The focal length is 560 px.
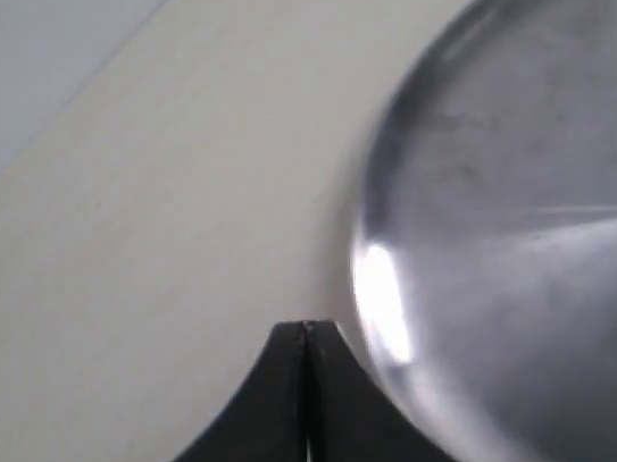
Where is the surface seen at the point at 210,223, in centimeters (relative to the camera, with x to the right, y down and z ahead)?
(-5.7, -0.5, 32.4)

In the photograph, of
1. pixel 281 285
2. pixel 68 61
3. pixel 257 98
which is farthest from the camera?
pixel 68 61

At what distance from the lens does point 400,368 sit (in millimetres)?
234

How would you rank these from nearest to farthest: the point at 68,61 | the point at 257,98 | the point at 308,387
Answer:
the point at 308,387, the point at 257,98, the point at 68,61

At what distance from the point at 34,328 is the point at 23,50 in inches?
7.56

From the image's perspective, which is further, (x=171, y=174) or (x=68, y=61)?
(x=68, y=61)

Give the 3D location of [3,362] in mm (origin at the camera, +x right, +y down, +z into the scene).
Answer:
(-206, 89, 381)

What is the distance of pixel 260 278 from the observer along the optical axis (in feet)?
0.967

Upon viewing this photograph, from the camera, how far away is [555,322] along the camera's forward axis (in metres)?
0.218

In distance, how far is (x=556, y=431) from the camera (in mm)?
208

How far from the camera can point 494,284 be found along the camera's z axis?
232 millimetres

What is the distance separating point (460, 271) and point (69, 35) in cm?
32.1

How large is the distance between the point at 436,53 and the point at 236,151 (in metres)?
0.130

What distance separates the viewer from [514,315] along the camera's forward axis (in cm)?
22.6

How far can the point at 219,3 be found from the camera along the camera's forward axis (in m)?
0.380

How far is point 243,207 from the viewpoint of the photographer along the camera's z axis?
12.43 inches

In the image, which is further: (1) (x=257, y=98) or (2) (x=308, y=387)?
(1) (x=257, y=98)

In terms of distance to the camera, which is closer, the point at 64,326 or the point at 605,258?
the point at 605,258

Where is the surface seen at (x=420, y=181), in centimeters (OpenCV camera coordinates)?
(5.2, -2.3, 25.8)

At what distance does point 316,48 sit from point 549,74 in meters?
0.132

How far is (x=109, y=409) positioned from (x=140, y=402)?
23 millimetres

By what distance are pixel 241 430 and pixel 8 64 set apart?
1.304ft

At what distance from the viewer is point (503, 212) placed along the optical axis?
9.41 inches
